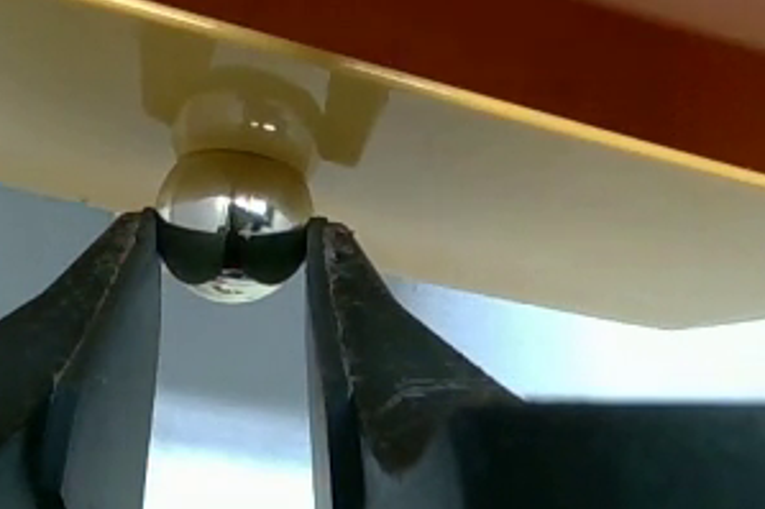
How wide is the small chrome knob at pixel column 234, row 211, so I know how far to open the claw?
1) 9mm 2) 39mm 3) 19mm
3
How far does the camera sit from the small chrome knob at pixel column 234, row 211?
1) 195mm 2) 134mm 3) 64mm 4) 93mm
2
